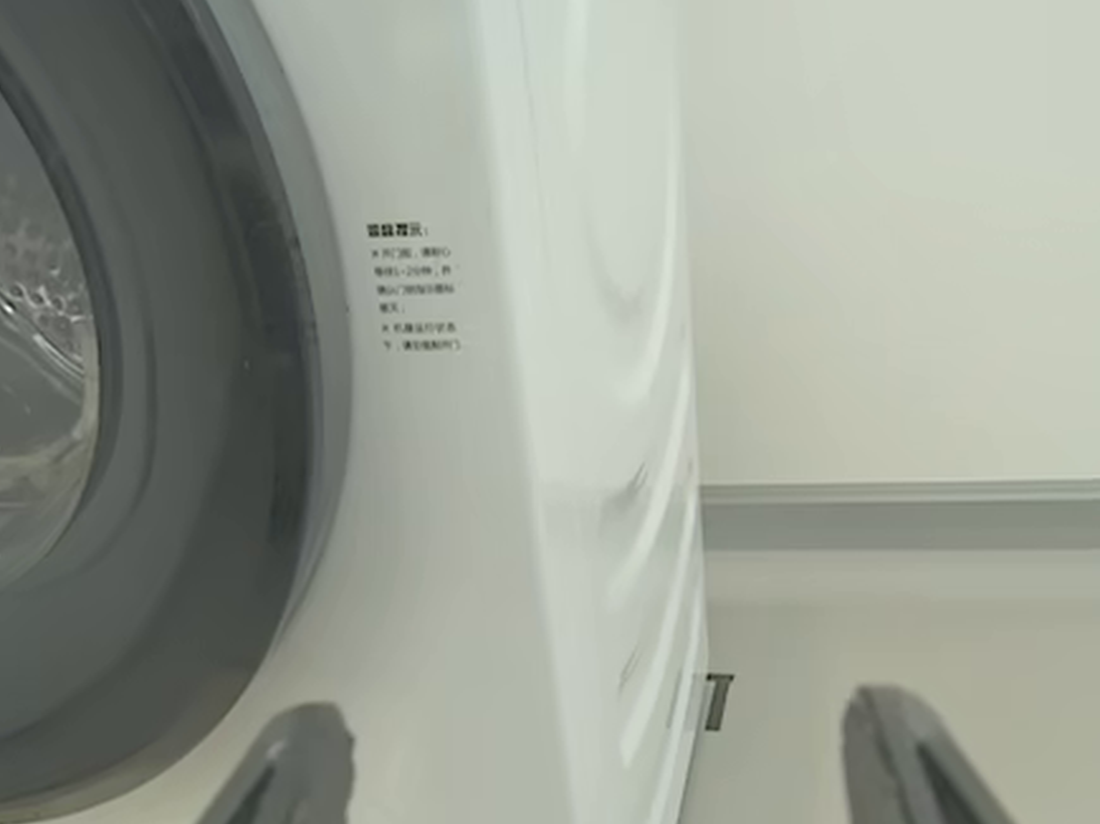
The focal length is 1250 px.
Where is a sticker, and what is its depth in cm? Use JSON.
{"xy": [410, 256], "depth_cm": 42.7}
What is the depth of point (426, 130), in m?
0.405
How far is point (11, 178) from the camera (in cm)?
48.4
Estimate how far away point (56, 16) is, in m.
0.383
